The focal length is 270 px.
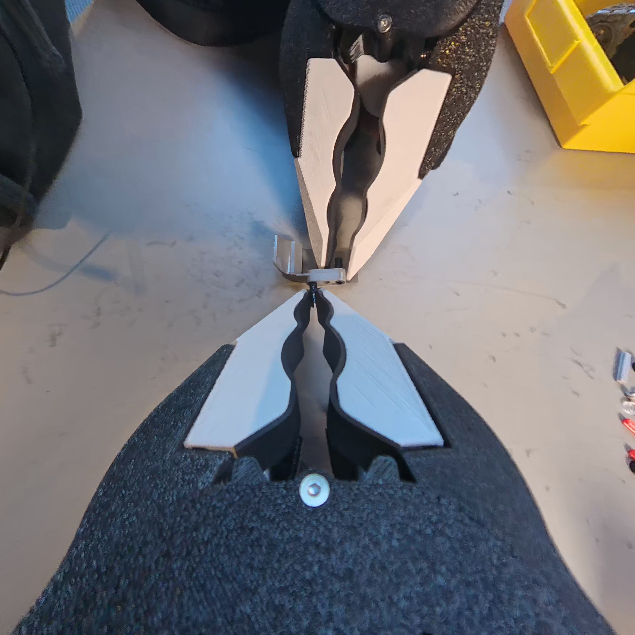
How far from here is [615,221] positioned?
0.750 feet

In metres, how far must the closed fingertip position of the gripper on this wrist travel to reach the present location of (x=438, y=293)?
0.09

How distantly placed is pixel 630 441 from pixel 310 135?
0.27 metres

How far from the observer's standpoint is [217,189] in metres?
0.18

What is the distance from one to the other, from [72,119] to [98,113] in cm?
1.7

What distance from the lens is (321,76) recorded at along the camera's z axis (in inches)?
4.96

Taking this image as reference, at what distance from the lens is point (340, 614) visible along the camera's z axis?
0.125 ft

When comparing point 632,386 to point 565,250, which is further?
point 565,250

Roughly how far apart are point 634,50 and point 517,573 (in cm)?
43.7

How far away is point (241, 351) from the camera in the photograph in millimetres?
91

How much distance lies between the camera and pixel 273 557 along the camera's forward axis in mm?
43

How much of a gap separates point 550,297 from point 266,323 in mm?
210

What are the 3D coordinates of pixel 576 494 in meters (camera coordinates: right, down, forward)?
(0.149, 0.102, 0.153)

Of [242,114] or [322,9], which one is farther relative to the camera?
[242,114]

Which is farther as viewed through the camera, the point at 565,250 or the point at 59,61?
the point at 565,250

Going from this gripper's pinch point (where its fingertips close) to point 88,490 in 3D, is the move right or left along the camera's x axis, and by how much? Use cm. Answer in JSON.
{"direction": "left", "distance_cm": 10.3}

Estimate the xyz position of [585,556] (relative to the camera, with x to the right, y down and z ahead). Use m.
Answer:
(0.144, 0.129, 0.143)

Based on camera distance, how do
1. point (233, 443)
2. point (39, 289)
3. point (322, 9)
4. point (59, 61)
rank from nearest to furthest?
1. point (233, 443)
2. point (322, 9)
3. point (39, 289)
4. point (59, 61)

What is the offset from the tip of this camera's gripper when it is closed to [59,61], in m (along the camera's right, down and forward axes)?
(-0.157, -0.141, 0.009)

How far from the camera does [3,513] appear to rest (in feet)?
0.37

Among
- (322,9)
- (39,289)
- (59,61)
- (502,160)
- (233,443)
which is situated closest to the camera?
(233,443)

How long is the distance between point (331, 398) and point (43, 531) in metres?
0.14

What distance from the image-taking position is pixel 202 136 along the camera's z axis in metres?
0.19

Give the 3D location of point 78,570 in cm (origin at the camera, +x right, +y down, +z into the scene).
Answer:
(-4.0, 4.2, 4.5)

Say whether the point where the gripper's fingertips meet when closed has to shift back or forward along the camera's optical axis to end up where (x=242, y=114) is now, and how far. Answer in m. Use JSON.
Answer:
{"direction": "forward", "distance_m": 0.048}

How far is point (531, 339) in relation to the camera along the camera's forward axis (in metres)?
0.18

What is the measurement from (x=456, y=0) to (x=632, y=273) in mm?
242
